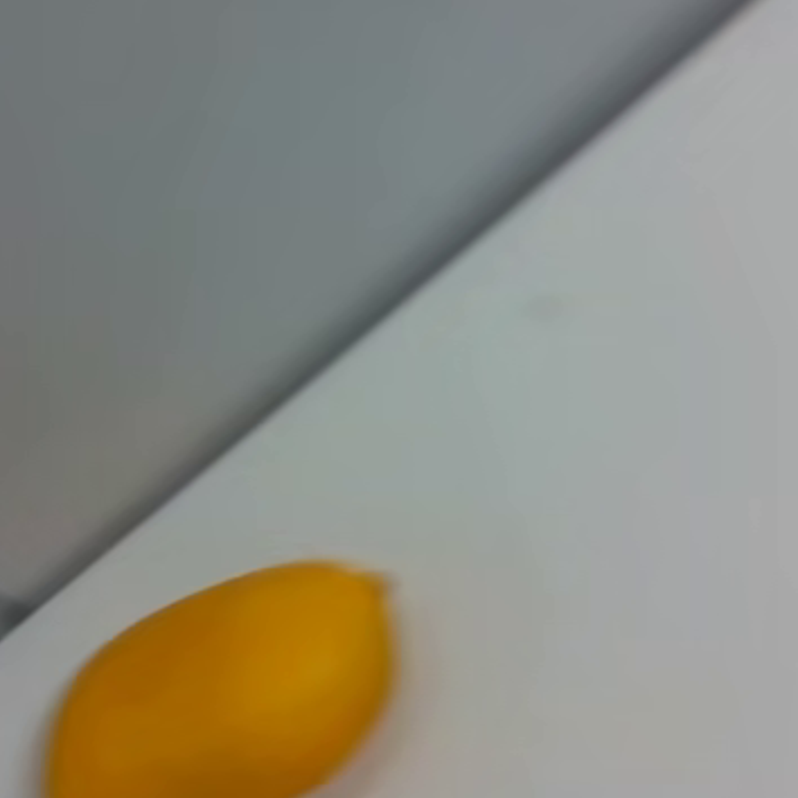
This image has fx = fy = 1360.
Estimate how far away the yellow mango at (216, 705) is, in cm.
34.8
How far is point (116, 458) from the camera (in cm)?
46.8
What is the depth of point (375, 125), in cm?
45.6
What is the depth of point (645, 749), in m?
0.344
